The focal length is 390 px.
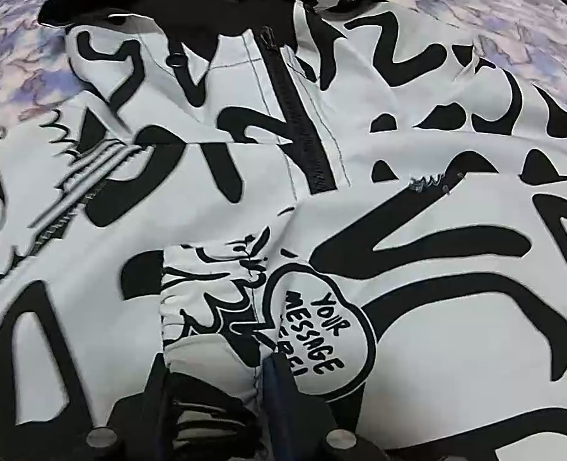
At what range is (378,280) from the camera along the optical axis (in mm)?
141

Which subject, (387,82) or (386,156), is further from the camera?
(387,82)

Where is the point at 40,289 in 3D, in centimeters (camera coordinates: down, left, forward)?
(2.0, 8.8, 12.0)

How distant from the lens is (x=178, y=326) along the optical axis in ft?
0.391

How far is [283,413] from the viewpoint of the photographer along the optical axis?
0.087 m

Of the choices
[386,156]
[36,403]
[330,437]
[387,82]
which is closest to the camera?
[330,437]

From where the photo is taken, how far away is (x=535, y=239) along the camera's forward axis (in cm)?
15.2

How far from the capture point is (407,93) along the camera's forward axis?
20.3cm

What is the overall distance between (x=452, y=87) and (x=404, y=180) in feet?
0.263

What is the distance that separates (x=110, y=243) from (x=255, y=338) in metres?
0.065

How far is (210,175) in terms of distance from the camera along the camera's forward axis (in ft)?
0.517

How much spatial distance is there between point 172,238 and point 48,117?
105mm

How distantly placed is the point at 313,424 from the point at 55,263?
0.359 feet

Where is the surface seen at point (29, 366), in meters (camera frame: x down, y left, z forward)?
(0.046, 0.087, 0.108)

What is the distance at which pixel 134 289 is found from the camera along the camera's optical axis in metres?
0.131

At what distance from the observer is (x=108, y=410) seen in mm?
112

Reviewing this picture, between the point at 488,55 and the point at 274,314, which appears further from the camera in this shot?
the point at 488,55

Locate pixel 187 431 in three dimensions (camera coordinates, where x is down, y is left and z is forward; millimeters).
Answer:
(59, 27, 101)

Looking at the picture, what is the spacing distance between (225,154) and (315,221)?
4.8 cm

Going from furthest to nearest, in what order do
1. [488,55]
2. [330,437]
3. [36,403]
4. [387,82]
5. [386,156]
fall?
[488,55] > [387,82] > [386,156] > [36,403] > [330,437]

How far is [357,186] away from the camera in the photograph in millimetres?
168

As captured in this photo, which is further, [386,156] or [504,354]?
[386,156]

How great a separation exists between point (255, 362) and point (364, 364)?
0.036 m
